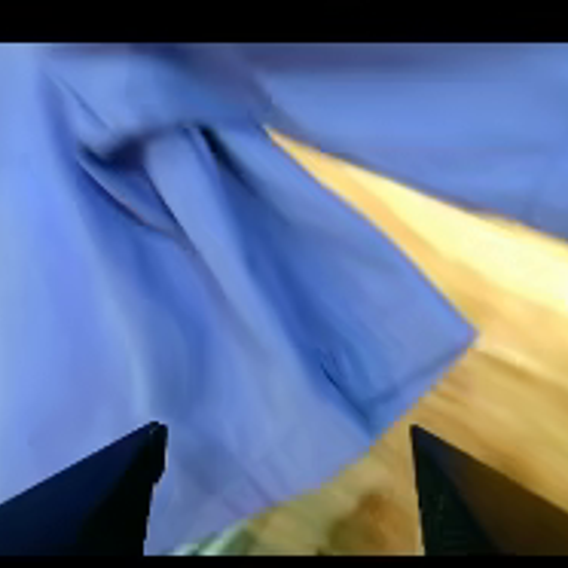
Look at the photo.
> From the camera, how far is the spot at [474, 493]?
12.7 cm
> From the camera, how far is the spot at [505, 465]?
23.1 cm
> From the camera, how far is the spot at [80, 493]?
12.0 cm
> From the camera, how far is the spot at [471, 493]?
12.8 cm
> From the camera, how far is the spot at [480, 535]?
12.1 cm
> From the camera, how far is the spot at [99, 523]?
12.1 cm
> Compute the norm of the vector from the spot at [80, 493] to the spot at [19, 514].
1.2 cm
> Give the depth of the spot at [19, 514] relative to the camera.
11.1 cm
